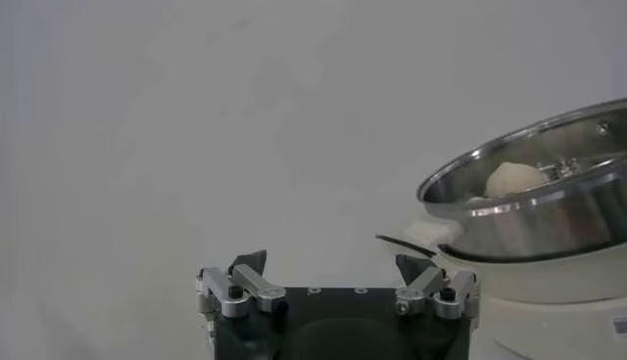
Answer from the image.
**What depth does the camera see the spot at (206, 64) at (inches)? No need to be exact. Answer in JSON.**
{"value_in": 24}

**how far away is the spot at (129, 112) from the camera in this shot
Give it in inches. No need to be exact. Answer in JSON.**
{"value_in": 24}

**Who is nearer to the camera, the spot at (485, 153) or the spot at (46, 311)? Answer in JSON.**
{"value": "spot at (485, 153)"}

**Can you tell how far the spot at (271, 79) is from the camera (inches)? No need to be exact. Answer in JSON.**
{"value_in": 24}

